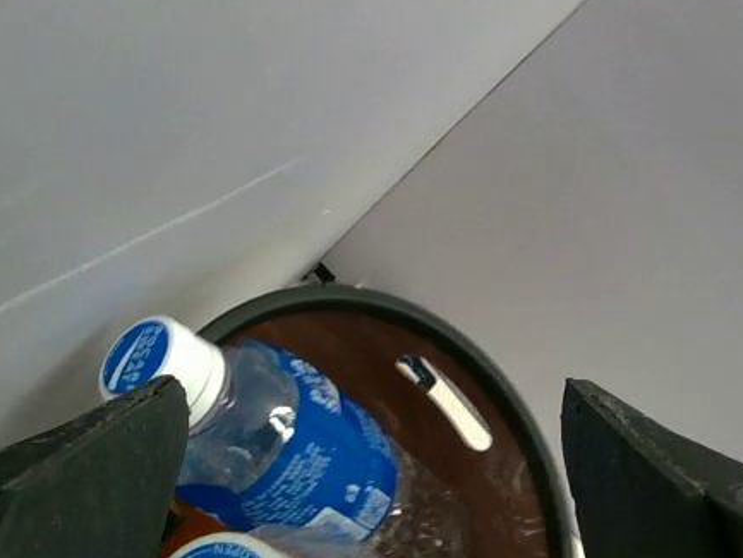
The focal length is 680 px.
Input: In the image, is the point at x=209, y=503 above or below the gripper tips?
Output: Below.
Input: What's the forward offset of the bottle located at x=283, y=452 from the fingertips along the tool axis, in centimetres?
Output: 2.0 cm.
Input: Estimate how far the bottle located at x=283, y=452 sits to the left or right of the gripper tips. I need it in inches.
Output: Left: 1.2 in.
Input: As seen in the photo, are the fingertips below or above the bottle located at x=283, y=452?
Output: Above.
